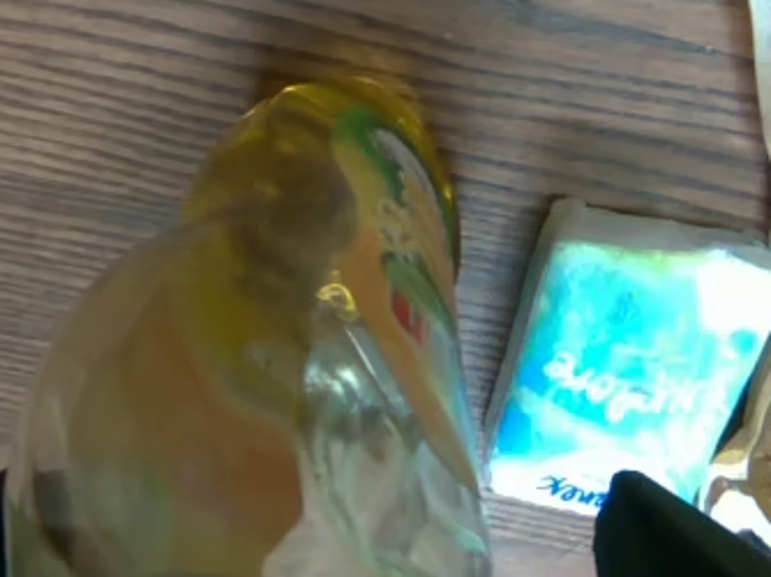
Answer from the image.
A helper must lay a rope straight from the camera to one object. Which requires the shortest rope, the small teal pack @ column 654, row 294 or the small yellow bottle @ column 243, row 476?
The small yellow bottle
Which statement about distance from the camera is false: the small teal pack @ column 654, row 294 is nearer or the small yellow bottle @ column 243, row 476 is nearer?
The small teal pack is nearer
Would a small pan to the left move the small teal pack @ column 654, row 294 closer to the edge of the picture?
Yes
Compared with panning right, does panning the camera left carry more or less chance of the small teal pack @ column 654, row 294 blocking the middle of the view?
Less
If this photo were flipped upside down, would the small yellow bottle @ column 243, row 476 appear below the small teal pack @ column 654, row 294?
No
